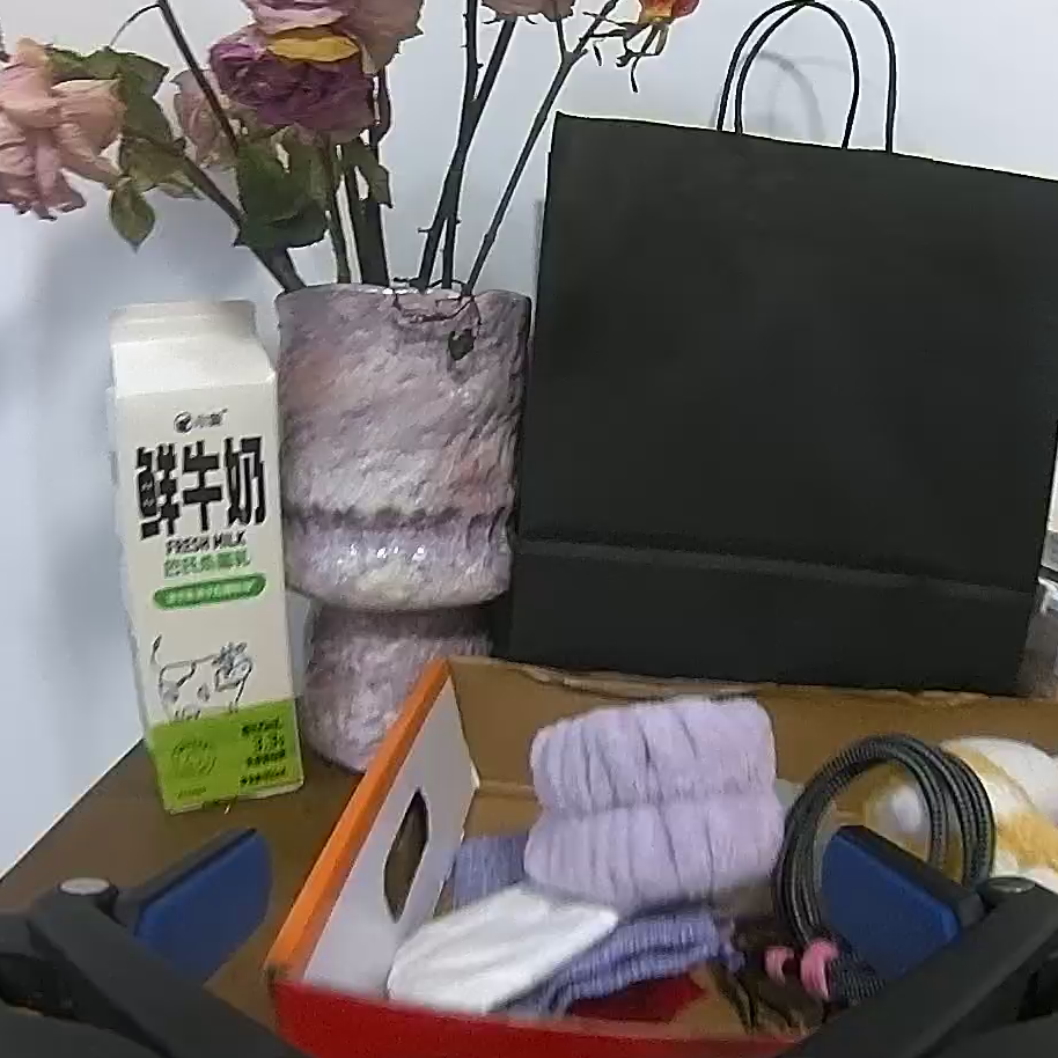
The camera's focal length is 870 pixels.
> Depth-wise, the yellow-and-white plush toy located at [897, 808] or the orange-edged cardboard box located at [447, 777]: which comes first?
the yellow-and-white plush toy
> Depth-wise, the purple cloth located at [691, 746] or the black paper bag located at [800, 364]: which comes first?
the purple cloth
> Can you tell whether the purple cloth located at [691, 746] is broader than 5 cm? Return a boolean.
false
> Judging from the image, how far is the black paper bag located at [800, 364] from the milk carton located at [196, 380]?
26.2 cm
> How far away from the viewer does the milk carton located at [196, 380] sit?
33.3 cm
